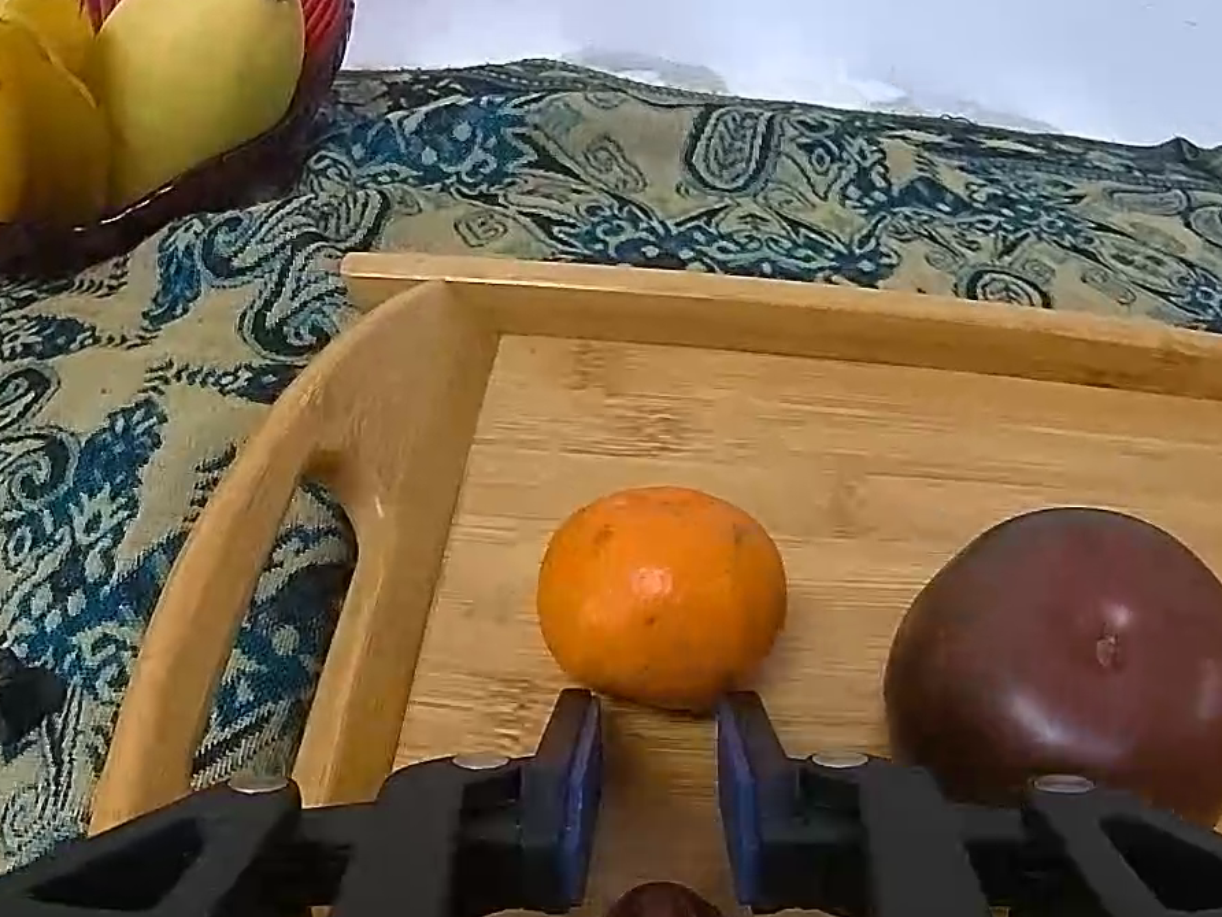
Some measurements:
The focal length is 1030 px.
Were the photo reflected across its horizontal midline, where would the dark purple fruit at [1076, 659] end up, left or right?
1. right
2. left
1. right
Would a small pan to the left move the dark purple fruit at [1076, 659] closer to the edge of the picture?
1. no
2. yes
2. yes
